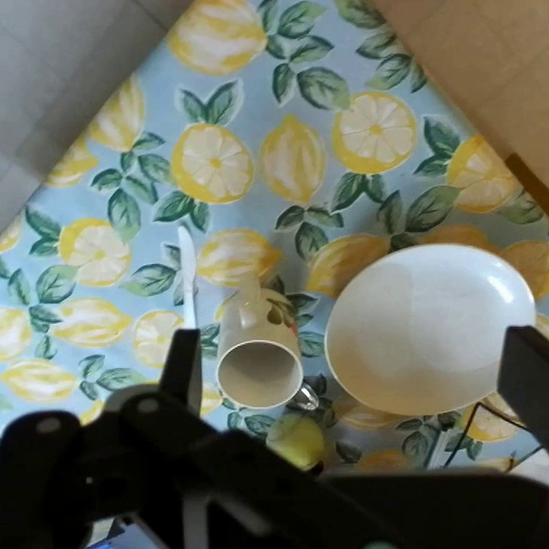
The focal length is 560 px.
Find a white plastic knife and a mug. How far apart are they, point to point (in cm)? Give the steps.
White plastic knife: pixel (186, 246), depth ≈ 56.4 cm
Mug: pixel (261, 370), depth ≈ 58.0 cm
Difference in the image plane ≈ 14.9 cm
Depth difference = 58.0 - 56.4 = 1.6 cm
Total distance = √(difference in the image plane² + depth difference²) = √(14.9² + 1.6²) = 15.0 cm
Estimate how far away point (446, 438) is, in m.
0.687
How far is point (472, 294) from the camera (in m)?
0.579
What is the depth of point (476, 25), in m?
1.146
